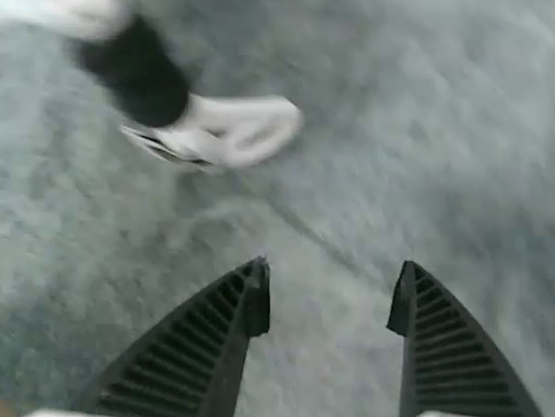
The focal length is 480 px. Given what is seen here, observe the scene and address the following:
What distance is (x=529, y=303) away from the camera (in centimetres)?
18.6

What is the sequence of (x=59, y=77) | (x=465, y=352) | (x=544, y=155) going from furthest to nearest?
(x=59, y=77), (x=544, y=155), (x=465, y=352)

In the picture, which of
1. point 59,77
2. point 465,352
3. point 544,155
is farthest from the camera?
point 59,77

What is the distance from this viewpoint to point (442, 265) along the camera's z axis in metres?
0.195

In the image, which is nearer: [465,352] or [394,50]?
[465,352]

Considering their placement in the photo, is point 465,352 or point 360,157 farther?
point 360,157

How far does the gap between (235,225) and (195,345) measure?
4.62 inches

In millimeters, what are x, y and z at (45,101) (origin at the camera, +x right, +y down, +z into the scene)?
(-113, -52, 246)

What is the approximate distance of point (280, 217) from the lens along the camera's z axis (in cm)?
21.3

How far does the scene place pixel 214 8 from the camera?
22.9 centimetres

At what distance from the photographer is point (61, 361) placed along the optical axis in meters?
0.233

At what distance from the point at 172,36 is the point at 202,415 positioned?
0.629 ft

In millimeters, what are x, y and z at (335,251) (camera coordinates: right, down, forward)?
(25, 18, 206)

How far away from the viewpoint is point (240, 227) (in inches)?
8.53

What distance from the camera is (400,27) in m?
0.208

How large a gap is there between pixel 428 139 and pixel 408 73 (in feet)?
0.099

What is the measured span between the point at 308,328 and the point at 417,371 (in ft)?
0.385

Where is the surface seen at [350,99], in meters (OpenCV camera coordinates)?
(0.032, -0.048, 0.209)

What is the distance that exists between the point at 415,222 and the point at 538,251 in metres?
0.049

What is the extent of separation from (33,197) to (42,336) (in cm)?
6.5

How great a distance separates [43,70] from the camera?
0.812ft

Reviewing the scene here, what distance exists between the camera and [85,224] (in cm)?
23.5

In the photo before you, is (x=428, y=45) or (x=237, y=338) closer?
(x=237, y=338)
